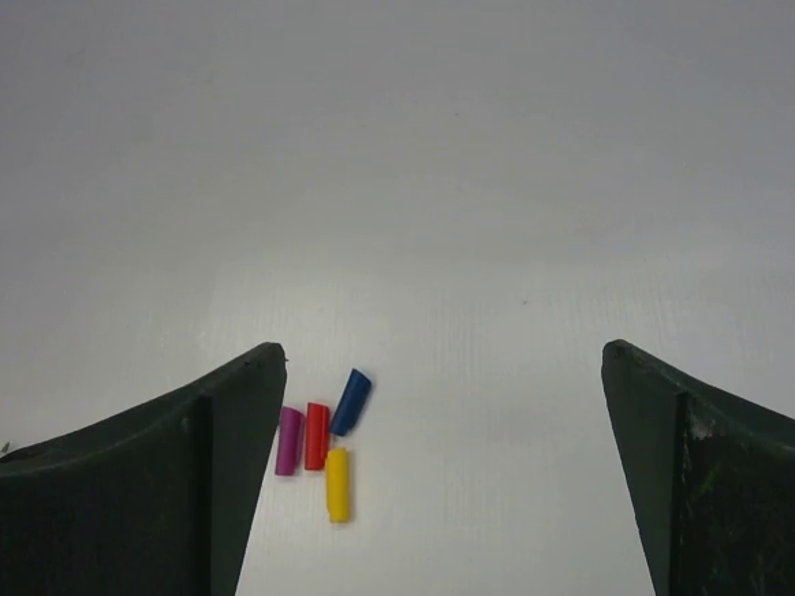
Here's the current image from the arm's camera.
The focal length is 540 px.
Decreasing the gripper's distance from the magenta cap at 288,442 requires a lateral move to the left.
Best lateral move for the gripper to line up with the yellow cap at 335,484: left.
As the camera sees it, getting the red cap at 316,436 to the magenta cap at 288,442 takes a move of 18 millimetres left, 4 millimetres down and 3 millimetres forward.
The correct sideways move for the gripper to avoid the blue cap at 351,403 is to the right.
